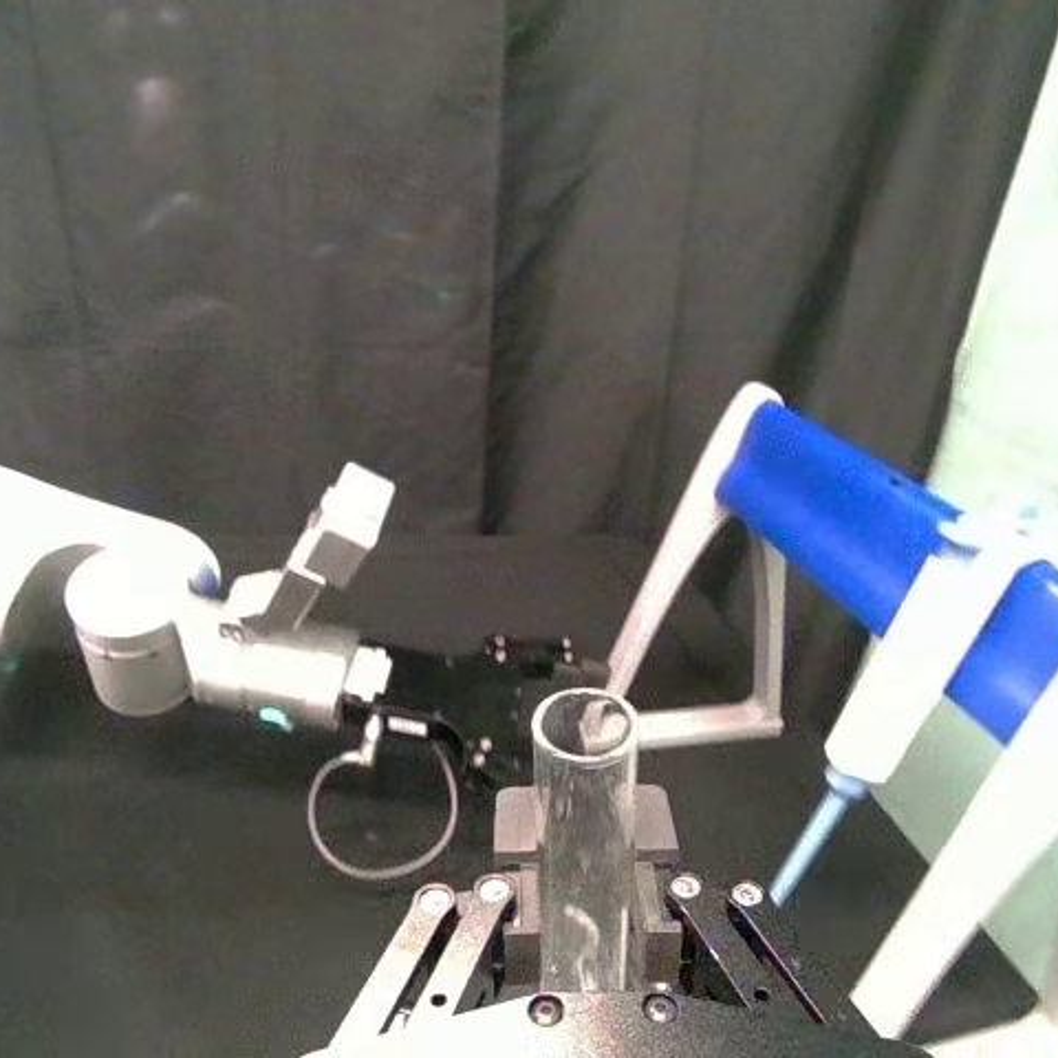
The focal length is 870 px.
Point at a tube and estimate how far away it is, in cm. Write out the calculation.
Location: (585, 728)
Edge pixels: (539, 841), (634, 840)
Size in pixels = √((634 - 539)² + (841 - 840)²) = 95 px
Physical size ≈ 1.7 cm
Distance = focal length × physical size / size in pixels = 870 × 1.7 / 95 = 15.6 cm
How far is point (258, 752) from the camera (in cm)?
60.1
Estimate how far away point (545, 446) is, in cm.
94.8
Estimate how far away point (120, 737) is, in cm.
59.9
